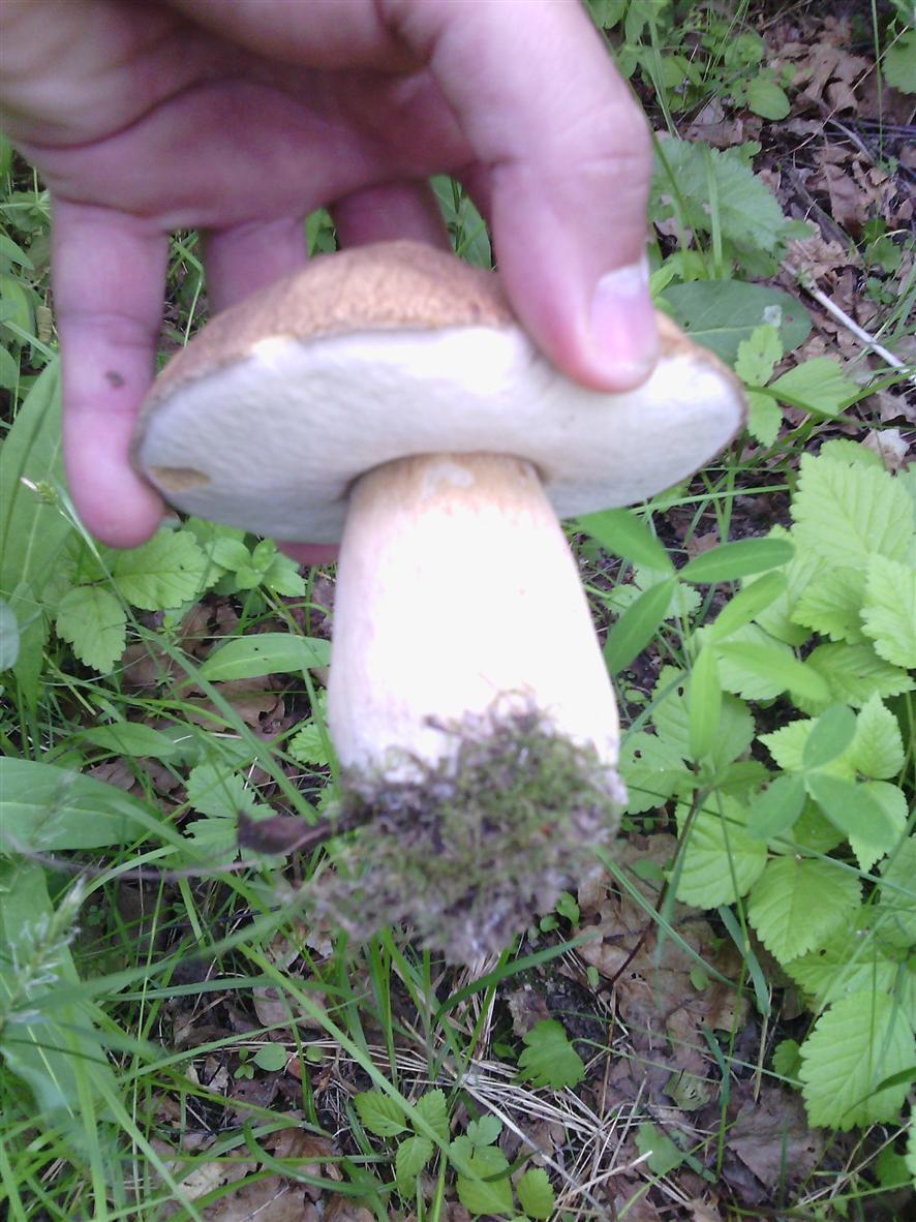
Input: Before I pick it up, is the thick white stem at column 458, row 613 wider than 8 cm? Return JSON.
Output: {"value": false}
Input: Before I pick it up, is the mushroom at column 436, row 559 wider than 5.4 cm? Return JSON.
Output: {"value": true}
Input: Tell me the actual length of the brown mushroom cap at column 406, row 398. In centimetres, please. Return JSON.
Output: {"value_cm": 9.0}
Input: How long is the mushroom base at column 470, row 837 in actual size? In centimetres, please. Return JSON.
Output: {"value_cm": 5.1}
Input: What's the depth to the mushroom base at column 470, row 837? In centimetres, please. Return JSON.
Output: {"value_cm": 18.1}
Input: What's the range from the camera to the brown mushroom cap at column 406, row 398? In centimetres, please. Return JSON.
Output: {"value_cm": 17.1}
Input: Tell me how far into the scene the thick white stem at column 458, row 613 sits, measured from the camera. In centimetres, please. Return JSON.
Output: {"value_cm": 18.5}
